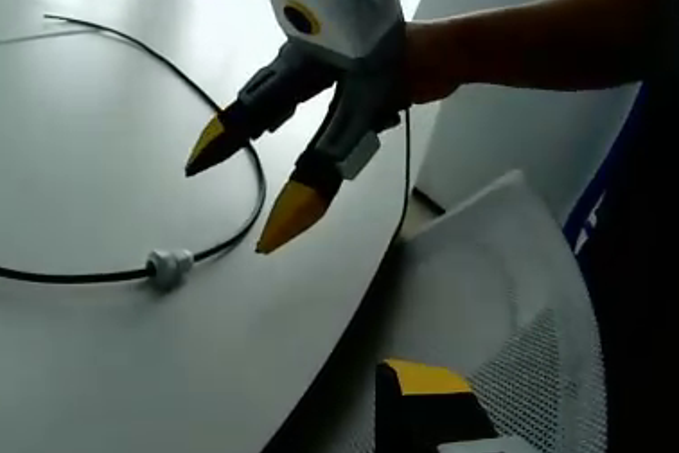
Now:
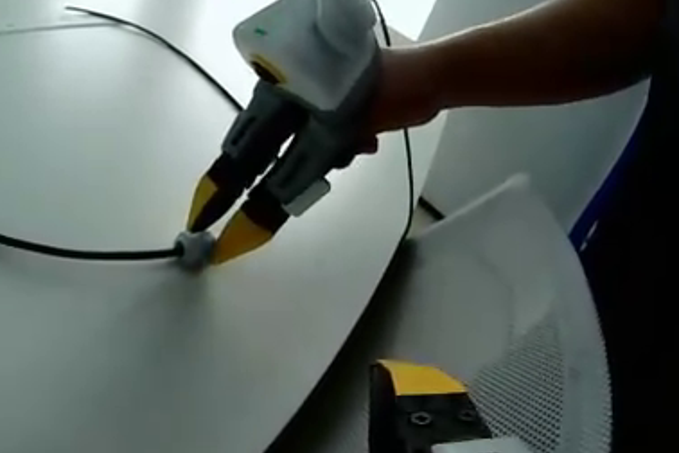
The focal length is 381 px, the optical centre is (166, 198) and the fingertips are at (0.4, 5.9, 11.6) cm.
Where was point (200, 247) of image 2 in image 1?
[172, 266]
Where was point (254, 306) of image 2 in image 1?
[233, 320]
